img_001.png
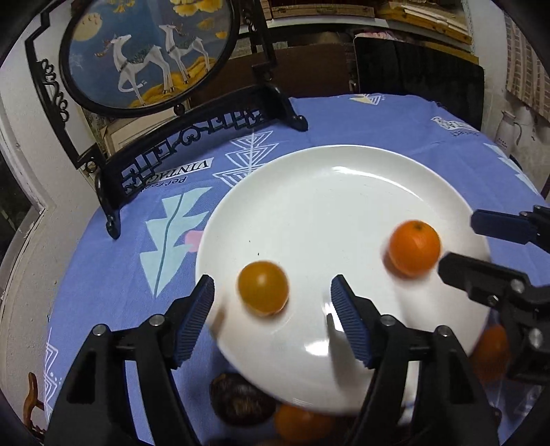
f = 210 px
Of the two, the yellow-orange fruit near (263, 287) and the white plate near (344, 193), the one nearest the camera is the yellow-orange fruit.
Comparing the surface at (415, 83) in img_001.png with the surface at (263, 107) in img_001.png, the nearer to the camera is the surface at (263, 107) in img_001.png.
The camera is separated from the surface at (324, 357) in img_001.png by 11.8cm.
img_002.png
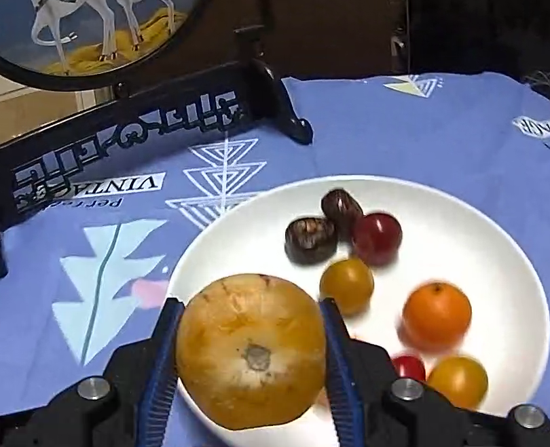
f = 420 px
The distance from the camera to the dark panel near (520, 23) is 96.9cm.
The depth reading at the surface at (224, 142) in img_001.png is 37.2cm.
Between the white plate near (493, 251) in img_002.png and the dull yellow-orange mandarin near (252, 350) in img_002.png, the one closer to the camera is the dull yellow-orange mandarin.
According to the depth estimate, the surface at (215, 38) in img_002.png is 107.5cm from the camera.
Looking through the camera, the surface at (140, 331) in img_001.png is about 6.4cm away.
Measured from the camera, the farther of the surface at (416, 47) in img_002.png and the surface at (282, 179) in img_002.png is the surface at (416, 47) in img_002.png.
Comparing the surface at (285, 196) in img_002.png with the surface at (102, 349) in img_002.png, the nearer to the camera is the surface at (102, 349) in img_002.png.
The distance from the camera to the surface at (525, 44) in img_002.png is 100.3cm.
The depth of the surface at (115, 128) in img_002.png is 42.5cm.
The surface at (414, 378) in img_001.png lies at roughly 8.6cm from the camera.
